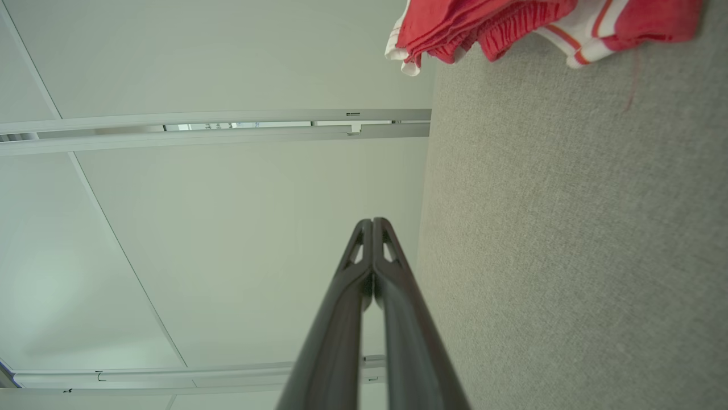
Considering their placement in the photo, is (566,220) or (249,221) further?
(249,221)

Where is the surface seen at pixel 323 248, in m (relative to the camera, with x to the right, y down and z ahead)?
(-0.124, 0.144, 0.901)

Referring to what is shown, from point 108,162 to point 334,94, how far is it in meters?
0.618

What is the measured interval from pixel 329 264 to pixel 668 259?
0.869 meters

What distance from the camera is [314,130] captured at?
2.388 ft

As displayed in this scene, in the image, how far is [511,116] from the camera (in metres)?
0.214

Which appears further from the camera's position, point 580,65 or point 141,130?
point 141,130

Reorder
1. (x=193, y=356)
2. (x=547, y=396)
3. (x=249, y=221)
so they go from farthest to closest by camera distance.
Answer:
(x=193, y=356)
(x=249, y=221)
(x=547, y=396)

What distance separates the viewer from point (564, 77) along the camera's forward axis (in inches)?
6.39

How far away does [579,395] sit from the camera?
0.554 feet

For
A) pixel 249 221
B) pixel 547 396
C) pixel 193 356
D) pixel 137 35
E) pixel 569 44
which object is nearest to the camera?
pixel 569 44

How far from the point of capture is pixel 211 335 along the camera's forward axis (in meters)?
1.046

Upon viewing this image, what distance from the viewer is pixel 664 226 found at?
11.8 centimetres

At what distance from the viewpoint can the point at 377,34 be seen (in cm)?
65.4

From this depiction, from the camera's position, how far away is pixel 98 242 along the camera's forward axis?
0.832 meters

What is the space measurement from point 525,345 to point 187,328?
3.847ft

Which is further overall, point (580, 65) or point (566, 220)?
point (566, 220)

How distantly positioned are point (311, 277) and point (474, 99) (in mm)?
813

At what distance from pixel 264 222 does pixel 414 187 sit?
45.8 cm

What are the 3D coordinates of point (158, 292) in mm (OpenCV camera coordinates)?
(-691, 301, 936)

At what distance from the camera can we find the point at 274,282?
94.4cm

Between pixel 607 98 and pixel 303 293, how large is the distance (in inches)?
38.41

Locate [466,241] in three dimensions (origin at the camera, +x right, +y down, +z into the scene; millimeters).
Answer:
(111, 41, 304)
